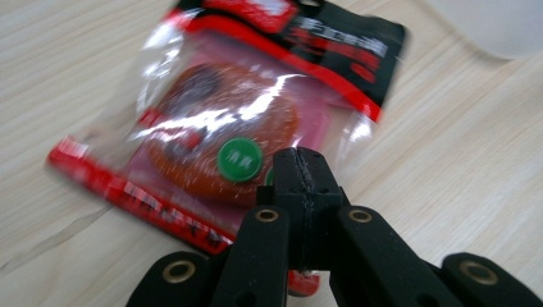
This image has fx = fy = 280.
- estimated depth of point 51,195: 12.4 cm
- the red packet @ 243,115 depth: 11.5 cm
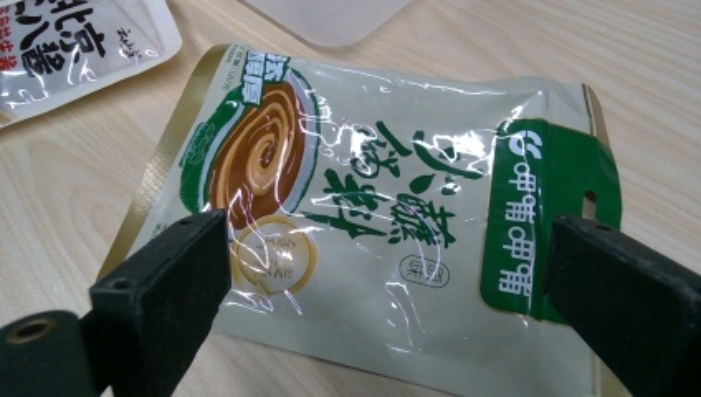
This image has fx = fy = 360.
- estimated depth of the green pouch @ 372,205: 13.0 cm
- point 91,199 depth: 14.6 cm
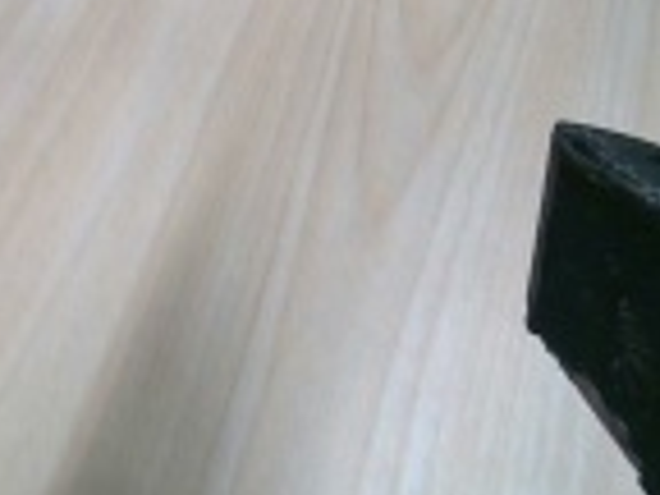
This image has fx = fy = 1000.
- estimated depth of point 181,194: 18.1 cm
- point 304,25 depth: 20.8 cm
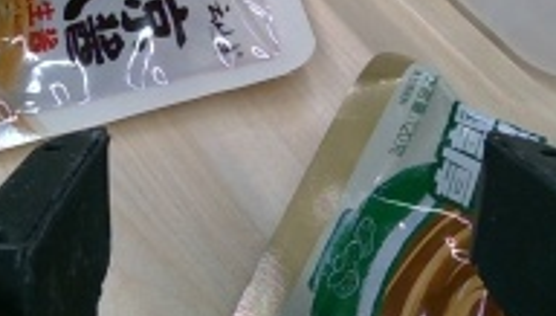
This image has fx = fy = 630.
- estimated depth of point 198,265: 16.0 cm
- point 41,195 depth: 7.5 cm
